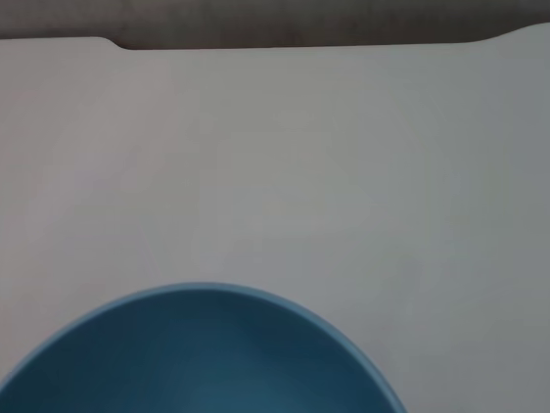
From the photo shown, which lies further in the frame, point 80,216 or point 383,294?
point 80,216

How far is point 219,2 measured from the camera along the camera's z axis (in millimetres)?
519

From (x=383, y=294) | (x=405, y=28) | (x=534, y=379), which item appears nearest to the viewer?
(x=534, y=379)

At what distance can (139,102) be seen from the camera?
1.623 ft

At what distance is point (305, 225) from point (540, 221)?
128mm

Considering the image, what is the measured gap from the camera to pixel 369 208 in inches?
13.92

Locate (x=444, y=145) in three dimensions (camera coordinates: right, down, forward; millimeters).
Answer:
(107, -39, 376)

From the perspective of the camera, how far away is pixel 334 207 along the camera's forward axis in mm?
361

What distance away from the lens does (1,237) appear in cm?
41.4

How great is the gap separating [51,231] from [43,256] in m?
0.023

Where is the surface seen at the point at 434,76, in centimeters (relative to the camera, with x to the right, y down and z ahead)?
(11.3, -9.3, 42.5)

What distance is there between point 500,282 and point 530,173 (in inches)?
3.14

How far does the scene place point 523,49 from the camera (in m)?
0.422

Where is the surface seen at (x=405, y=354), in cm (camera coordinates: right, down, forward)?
(6.2, 7.0, 28.4)

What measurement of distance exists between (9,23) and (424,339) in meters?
0.551

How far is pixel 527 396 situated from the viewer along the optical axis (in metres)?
0.259

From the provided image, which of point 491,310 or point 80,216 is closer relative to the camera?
point 491,310

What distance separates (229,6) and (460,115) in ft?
0.775

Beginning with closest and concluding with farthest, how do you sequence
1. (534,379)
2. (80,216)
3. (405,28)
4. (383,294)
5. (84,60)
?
(534,379) → (383,294) → (80,216) → (405,28) → (84,60)

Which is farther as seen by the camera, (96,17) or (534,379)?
(96,17)

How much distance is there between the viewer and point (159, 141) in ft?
1.477

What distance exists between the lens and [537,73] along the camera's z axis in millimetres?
401

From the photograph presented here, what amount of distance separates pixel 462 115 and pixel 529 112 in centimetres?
4.0
